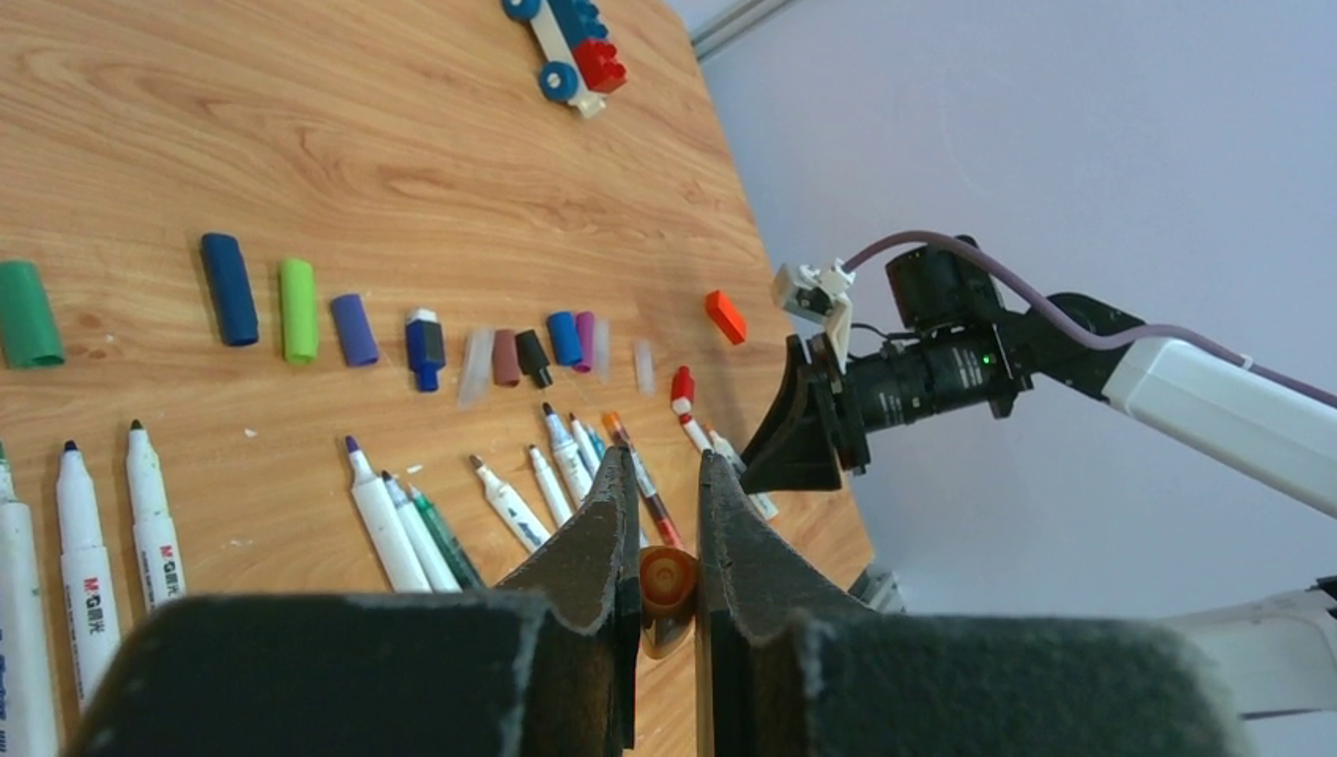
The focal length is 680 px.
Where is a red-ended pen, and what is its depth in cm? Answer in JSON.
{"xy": [615, 426], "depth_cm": 43.2}
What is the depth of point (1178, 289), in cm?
68.9
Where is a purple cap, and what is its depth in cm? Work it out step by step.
Position in the image: (346, 306)
Edge pixels: (343, 295), (364, 364)
Size in pixels = √((364 - 343)² + (364 - 295)²) = 72 px
Actual size ≈ 3.1 cm
Distance = focal length × actual size / size in pixels = 680 × 3.1 / 72 = 29.3 cm
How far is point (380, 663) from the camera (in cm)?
3.3
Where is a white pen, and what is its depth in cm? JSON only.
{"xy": [85, 568], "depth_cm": 18.9}
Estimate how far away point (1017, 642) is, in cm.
3.4
